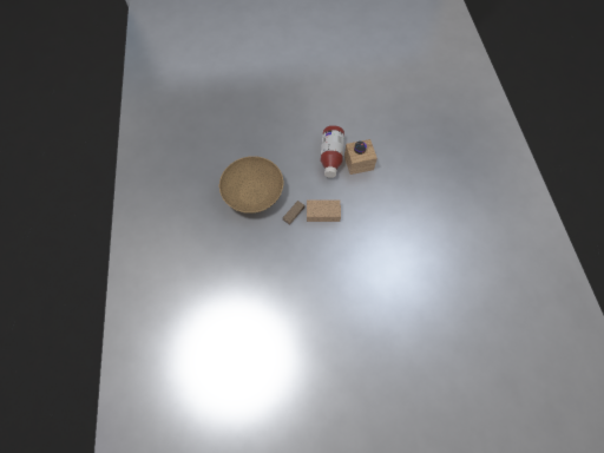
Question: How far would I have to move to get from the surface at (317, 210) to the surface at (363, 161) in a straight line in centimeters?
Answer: 17.2cm

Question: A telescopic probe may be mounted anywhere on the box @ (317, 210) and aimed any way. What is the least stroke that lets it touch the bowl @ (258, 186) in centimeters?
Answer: 6.4cm

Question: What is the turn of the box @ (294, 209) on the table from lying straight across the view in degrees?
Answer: 52 degrees

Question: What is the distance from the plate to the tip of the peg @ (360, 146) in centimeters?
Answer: 1.5cm

